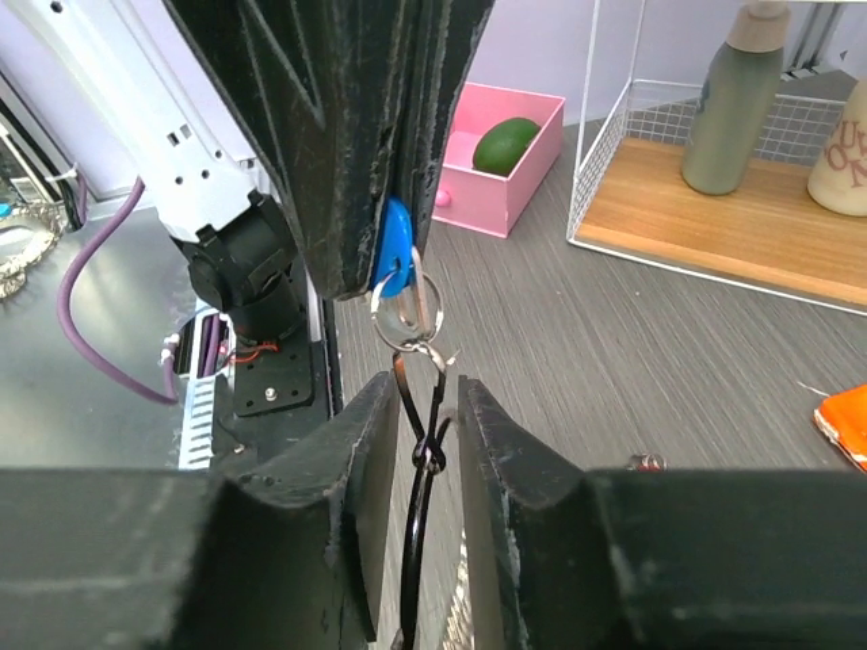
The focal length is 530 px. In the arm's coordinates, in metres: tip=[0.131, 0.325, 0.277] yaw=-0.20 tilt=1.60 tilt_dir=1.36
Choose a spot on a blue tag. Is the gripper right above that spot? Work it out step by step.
Blue tag: pixel (396, 251)
Where the gripper would land: (425, 388)
Error right in the image: about 0.001 m
Error up in the image: about -0.005 m (measured in the arm's xy plane; from this camera angle, the point appears above the landing spot)
Image right, in the arm's axes = (cos(yaw), sin(yaw)) = (cos(-0.20), sin(-0.20)) = (0.980, -0.199)
Image up, in the arm's axes = (-sin(yaw), cos(yaw)) = (0.199, 0.980)
Move = error right * image right + error up * image up = 0.001 * (0.980, -0.199) + (-0.005) * (0.199, 0.980) = (0.000, -0.005) m
Target = tip + move = (0.131, 0.325) + (0.000, -0.005) = (0.131, 0.320) m
Length of the move = sqrt(0.000^2 + (-0.005)^2) = 0.005 m
Lined up (within 0.02 m)? 0.005 < 0.02, so yes
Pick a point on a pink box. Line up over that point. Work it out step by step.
Pink box: pixel (480, 202)
Where the gripper would land: (425, 388)
Error right in the image: about 0.026 m
Error up in the image: about 0.369 m
Image right, in the arm's axes = (cos(yaw), sin(yaw)) = (cos(-0.20), sin(-0.20)) = (0.980, -0.199)
Image up, in the arm's axes = (-sin(yaw), cos(yaw)) = (0.199, 0.980)
Move = error right * image right + error up * image up = 0.026 * (0.980, -0.199) + 0.369 * (0.199, 0.980) = (0.099, 0.356) m
Target = tip + move = (0.131, 0.325) + (0.099, 0.356) = (0.230, 0.681) m
Length of the move = sqrt(0.099^2 + 0.356^2) = 0.370 m
Lined up before the move (within 0.02 m)? 0.370 >= 0.02, so no
